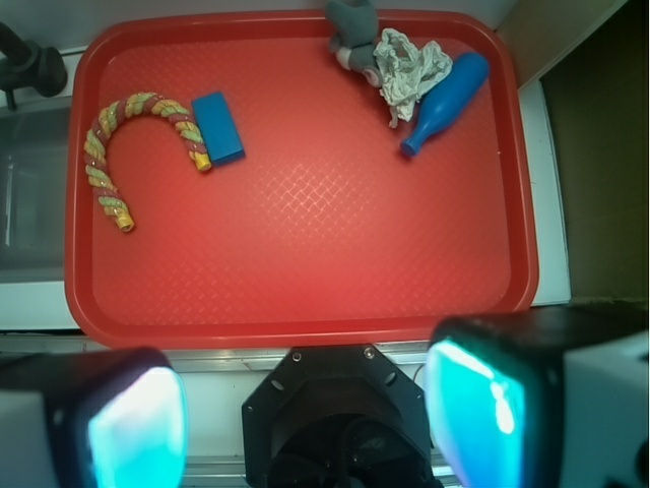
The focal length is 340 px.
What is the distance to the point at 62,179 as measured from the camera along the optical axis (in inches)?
12.40

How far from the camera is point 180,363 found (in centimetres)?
30.1

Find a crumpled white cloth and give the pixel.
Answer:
(411, 66)

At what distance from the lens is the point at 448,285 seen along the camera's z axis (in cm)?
30.6

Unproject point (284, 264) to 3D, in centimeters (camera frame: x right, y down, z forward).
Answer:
(-2.2, 1.4, 30.4)

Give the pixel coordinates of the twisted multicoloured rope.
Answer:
(96, 149)

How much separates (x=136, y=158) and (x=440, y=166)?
0.288 metres

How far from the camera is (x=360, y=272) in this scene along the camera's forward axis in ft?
1.001

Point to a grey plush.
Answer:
[350, 31]

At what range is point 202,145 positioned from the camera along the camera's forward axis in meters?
0.305

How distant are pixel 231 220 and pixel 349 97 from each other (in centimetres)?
16.4

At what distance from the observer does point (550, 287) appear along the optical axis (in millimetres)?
314

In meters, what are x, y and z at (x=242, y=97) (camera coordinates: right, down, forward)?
(-0.064, -0.145, 0.317)

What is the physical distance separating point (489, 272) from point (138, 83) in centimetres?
38.3

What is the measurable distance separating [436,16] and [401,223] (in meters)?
0.203

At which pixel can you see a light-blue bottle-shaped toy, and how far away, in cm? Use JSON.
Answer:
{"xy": [447, 102], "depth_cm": 29.6}

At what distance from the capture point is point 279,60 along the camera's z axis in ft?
1.053

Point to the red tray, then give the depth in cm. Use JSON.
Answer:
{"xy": [305, 295], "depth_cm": 30.2}

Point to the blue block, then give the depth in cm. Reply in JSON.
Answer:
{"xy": [218, 127], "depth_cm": 30.4}

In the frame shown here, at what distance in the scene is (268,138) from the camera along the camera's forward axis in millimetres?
314
